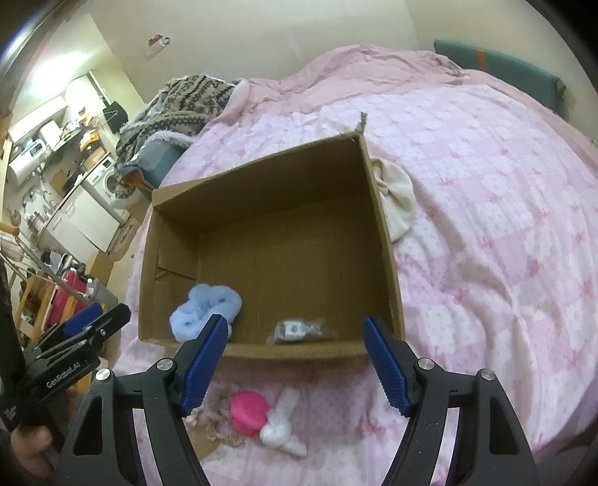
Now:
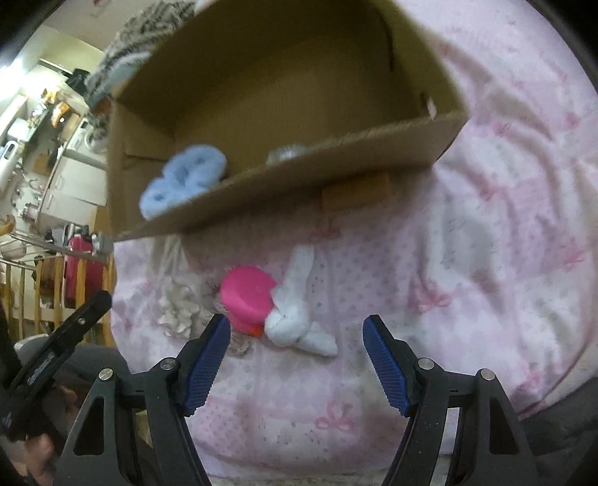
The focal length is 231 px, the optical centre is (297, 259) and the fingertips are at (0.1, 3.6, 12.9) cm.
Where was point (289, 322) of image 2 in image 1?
[277, 435]
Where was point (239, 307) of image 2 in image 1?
[243, 418]
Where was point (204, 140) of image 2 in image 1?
[224, 273]
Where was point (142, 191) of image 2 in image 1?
[173, 311]
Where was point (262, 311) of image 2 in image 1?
[258, 423]
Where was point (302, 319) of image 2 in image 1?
[286, 434]
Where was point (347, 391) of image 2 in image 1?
[310, 477]
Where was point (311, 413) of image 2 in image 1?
out of view
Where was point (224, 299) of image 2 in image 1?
[230, 410]
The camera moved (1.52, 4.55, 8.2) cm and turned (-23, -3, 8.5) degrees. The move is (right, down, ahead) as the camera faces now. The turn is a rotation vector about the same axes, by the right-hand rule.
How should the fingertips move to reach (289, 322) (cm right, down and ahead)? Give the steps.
Same point in image 1: (277, 435)
Lens distortion: too large to triangulate
Depth: about 12.8 cm
Right of the camera = (x - centre x) * depth / focal length = (289 - 297) * 12.8 / 231 = -0.4 cm
Down from the camera = (y - centre y) * depth / focal length = (322 - 259) * 12.8 / 231 = 3.5 cm
From the fingertips = (right, down, depth) - fingertips = (-0.4, 3.5, 12.8) - (0.1, 3.6, 12.9) = (-0.5, -0.1, -0.1) cm
Between the fingers? yes
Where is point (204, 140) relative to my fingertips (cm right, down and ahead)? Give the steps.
Same point in image 1: (224, 273)
Lens distortion: too large to triangulate
Depth: about 23.1 cm
Right of the camera: about -11.0 cm
Down from the camera: about -14.1 cm
From the fingertips = (right, down, depth) - fingertips = (-11.0, -14.1, 23.1) - (0.1, 3.6, 12.9) = (-11.1, -17.7, 10.2) cm
Between the fingers? no
